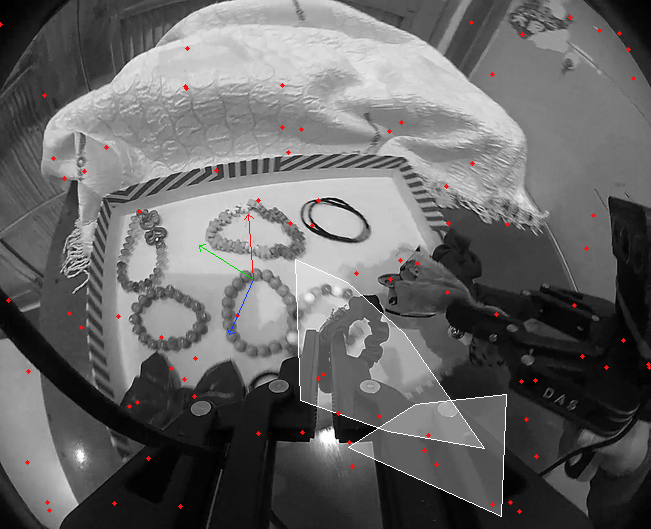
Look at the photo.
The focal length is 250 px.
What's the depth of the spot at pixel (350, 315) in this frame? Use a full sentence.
Measured from the camera, the spot at pixel (350, 315) is 12.4cm away.

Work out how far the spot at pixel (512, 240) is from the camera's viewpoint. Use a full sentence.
From where the picture was taken, the spot at pixel (512, 240) is about 32.6cm away.

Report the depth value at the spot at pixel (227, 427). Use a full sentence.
Along the camera's viewing axis, the spot at pixel (227, 427) is 5.9cm out.

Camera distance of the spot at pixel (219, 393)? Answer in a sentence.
The camera's distance to the spot at pixel (219, 393) comes out to 15.0cm.

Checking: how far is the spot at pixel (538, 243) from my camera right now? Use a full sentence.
Along the camera's viewing axis, the spot at pixel (538, 243) is 35.4cm out.

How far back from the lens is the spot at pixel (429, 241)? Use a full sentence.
In this image, the depth of the spot at pixel (429, 241) is roughly 25.6cm.

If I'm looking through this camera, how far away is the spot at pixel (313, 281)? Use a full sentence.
By my estimate, the spot at pixel (313, 281) is 21.3cm from the camera.

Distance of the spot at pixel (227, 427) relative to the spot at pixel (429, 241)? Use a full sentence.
The straight-line distance between the spot at pixel (429, 241) and the spot at pixel (227, 427) is 25.5cm.

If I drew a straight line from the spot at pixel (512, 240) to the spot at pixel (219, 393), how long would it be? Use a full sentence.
Measured in 3D, the distance from the spot at pixel (512, 240) to the spot at pixel (219, 393) is 44.1cm.

